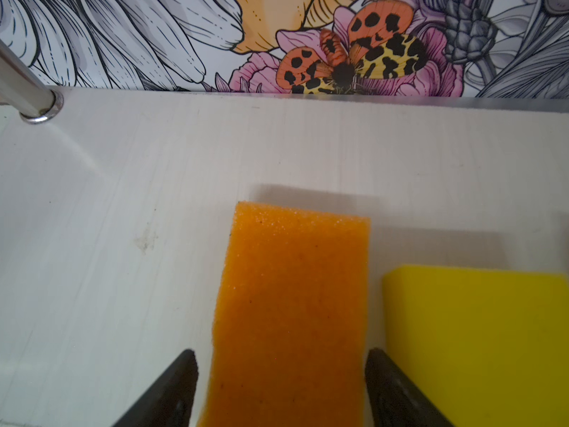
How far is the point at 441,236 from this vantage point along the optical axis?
141 millimetres

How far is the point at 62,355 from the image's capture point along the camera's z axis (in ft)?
0.402

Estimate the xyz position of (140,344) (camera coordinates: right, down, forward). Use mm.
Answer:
(-77, 65, 124)

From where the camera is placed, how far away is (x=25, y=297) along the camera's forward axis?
0.439 feet

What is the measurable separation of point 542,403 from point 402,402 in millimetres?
72

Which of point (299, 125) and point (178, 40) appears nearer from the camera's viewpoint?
point (299, 125)

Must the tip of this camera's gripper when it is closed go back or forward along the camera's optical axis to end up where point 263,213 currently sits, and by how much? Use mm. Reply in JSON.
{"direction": "forward", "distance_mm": 26}

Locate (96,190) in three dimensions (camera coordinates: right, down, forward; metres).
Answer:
(-0.125, -0.014, 0.159)

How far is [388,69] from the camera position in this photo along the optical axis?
0.263 metres

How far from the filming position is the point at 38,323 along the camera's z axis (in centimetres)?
12.9

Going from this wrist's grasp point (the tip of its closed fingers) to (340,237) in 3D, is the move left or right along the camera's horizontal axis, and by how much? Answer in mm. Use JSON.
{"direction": "right", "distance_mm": 27}

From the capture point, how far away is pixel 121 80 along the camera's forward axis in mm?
291

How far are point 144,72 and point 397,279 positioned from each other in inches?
12.81

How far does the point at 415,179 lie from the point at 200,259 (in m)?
0.142

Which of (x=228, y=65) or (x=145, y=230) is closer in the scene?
(x=145, y=230)

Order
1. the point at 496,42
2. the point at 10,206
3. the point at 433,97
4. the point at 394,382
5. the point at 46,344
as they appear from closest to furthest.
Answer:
the point at 394,382
the point at 46,344
the point at 10,206
the point at 496,42
the point at 433,97

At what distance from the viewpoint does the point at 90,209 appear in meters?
0.154

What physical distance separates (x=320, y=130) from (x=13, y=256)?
0.208m

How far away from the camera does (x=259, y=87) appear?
0.288 meters

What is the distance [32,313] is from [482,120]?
303 millimetres

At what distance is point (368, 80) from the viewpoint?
0.274 m

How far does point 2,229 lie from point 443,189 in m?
0.281

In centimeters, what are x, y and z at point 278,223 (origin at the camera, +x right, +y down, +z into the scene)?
(-0.3, 0.5, 11.7)

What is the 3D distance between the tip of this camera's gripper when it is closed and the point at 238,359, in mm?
19

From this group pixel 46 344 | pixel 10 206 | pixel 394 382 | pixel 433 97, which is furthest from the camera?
pixel 433 97

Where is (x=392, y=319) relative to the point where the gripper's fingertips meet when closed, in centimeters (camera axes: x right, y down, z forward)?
(5.1, -0.8, 1.8)

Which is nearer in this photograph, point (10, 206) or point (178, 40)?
point (10, 206)
